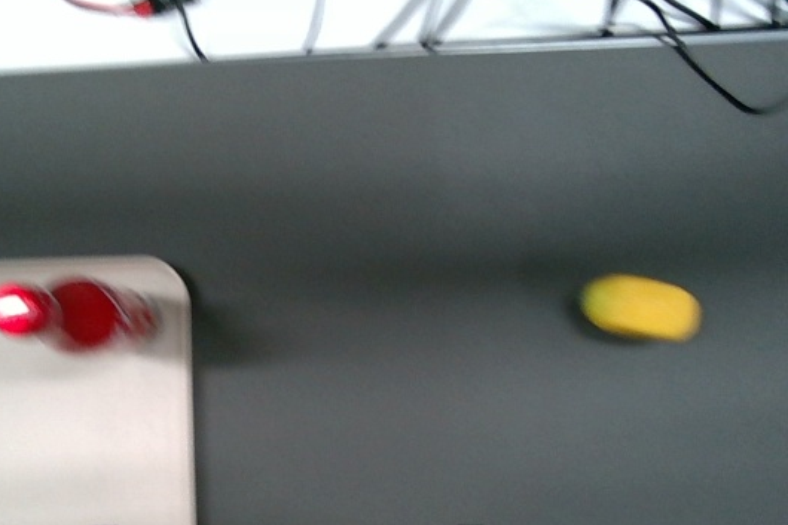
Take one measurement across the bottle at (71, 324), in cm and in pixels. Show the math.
True size ≈ 4.4 cm
Endpoints: (68, 279), (74, 352)
Apparent size = √((74 − 68)² + (352 − 279)²) = 73 px
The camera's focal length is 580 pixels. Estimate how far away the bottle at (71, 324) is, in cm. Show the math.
Distance = focal length × true size / apparent size = 580 × 4.4 / 73 = 35.0 cm
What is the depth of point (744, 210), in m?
0.49
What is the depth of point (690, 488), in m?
0.48
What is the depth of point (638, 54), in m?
0.49
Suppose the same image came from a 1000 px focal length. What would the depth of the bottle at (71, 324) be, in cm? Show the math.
Distance = focal length × true size / apparent size = 1000 × 4.4 / 73 = 60.3 cm
